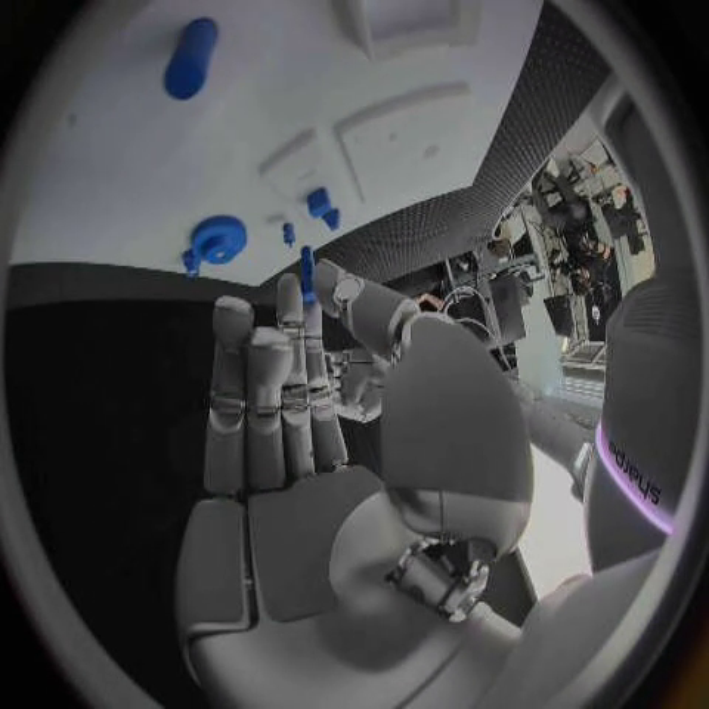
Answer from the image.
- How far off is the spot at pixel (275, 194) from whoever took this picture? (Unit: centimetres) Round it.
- That's 16 cm.
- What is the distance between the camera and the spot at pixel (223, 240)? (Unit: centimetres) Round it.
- It's roughly 16 cm from the lens.
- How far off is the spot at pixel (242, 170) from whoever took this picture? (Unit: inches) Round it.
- 5 in, roughly.
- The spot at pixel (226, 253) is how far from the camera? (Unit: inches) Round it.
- The depth is 7 in.
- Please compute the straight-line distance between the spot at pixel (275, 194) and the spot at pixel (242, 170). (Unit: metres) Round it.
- Just about 0.04 m.
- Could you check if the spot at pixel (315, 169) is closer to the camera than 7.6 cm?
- No.
